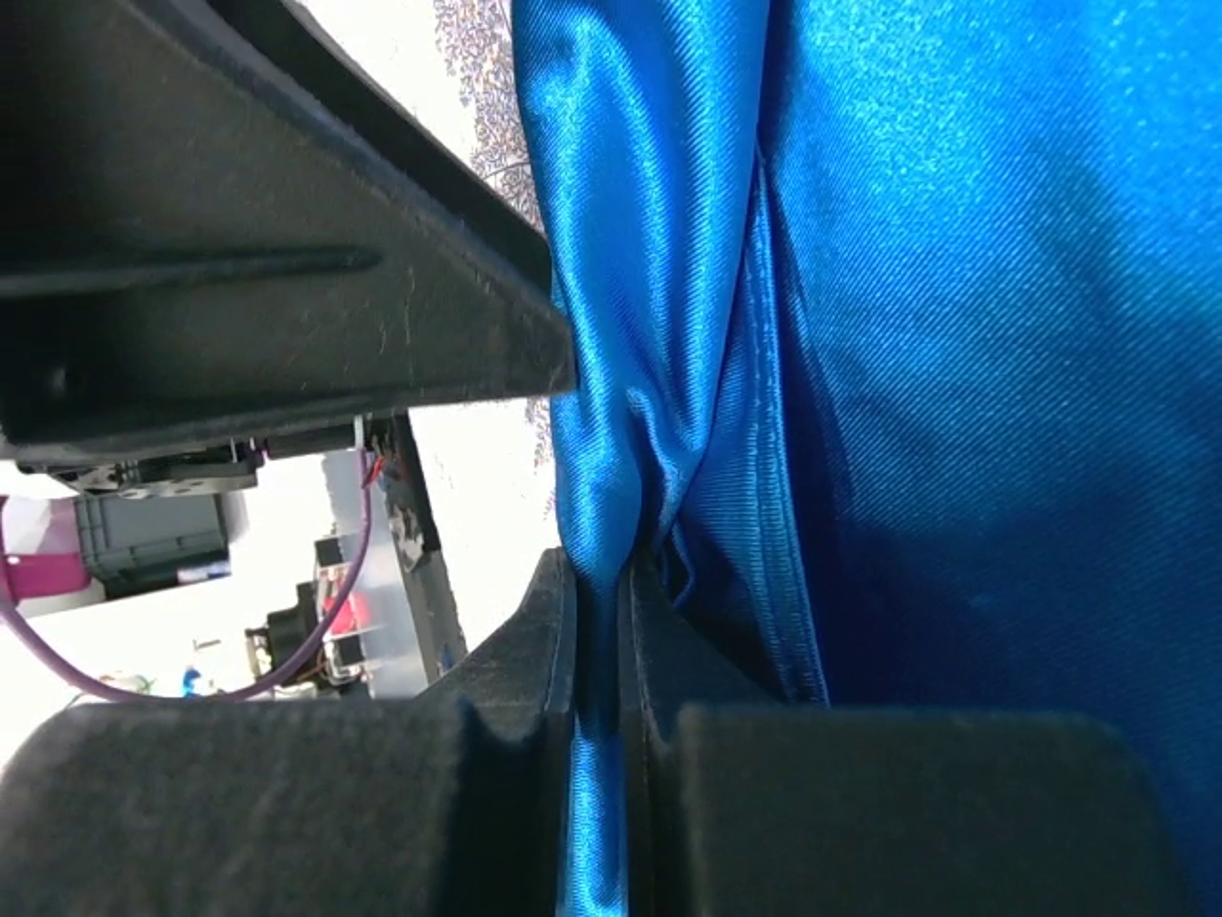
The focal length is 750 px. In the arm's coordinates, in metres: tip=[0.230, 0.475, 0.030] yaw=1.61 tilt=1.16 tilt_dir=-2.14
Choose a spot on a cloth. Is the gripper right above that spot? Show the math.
Cloth: pixel (888, 253)
Spot straight below the gripper: (654, 552)
Offset right in the image ≈ 0.055 m
Offset up in the image ≈ 0.061 m
Image right, in the arm's axes = (cos(yaw), sin(yaw)) = (cos(1.61), sin(1.61)) = (-0.039, 0.999)
Image up, in the arm's axes = (-sin(yaw), cos(yaw)) = (-0.999, -0.039)
Move = offset right · image right + offset up · image up = 0.055 · (-0.039, 0.999) + 0.061 · (-0.999, -0.039) = (-0.063, 0.053) m
Target = tip + move = (0.230, 0.475) + (-0.063, 0.053) = (0.167, 0.528) m
Distance to move = √((-0.063)² + 0.053²) = 0.082 m
Lined up (within 0.02 m)? 0.082 ≥ 0.02, so no
